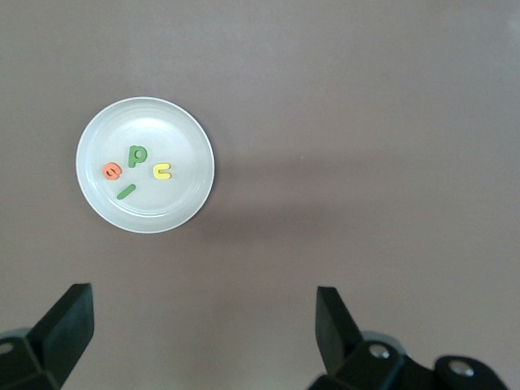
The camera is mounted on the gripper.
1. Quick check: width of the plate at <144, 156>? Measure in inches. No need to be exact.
8 inches or so.
